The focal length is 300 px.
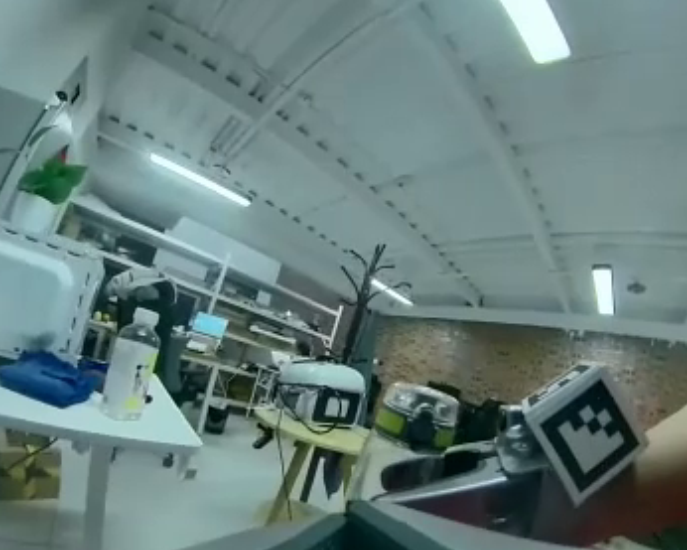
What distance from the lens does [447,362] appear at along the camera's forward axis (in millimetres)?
4862

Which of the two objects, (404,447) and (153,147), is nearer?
(404,447)

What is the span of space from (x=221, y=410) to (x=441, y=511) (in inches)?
121.86

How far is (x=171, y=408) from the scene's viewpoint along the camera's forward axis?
1.796ft

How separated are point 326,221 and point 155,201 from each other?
8.361 feet

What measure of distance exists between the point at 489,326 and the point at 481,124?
3.62 m

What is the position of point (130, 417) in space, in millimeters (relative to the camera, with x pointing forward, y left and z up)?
(393, 358, -214)

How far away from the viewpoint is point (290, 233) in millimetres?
4819

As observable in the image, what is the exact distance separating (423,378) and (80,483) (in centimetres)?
496.2

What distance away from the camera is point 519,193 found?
2401 millimetres

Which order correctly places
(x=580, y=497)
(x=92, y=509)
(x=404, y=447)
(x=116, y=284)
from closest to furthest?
(x=580, y=497)
(x=404, y=447)
(x=92, y=509)
(x=116, y=284)

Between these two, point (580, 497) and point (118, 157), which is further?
point (118, 157)

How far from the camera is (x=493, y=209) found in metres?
3.01

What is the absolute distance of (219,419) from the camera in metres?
2.64

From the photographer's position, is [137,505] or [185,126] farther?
[185,126]

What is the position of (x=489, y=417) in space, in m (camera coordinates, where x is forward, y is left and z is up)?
(3.325, -1.925, -1.765)

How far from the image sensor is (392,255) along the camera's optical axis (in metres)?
4.68

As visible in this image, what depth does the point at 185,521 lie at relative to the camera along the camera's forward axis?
3.476 ft

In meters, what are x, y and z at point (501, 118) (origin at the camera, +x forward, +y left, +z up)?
(2.060, -1.120, 1.203)

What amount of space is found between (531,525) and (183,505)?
1809 mm

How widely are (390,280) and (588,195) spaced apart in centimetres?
350.6

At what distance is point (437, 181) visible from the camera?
2.95 meters

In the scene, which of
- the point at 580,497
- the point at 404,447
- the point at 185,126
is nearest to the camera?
the point at 580,497
